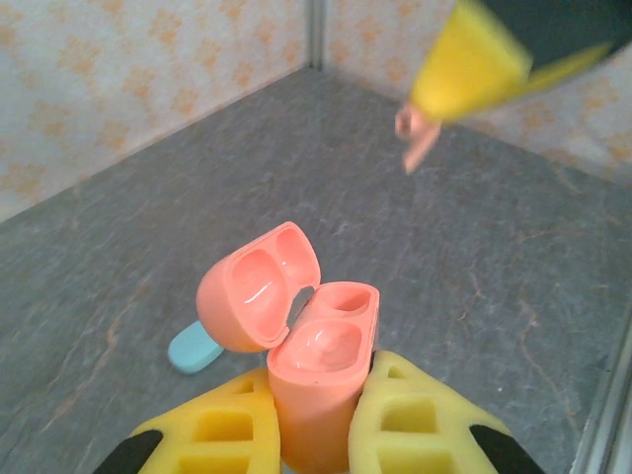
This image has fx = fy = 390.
Input: quick q: point (x=104, y=258) farther from cam than point (x=483, y=418)? (Y/N)
Output: Y
Input: Which is nearest the camera out of point (x=216, y=58) and point (x=74, y=346)?
Output: Point (x=74, y=346)
Input: Is the camera closer to point (x=530, y=70) than to point (x=41, y=76)? (Y/N)
Output: Y
Input: What's the z-distance of point (x=408, y=247) from the camera? A rough figure will do.
Output: Around 20 inches
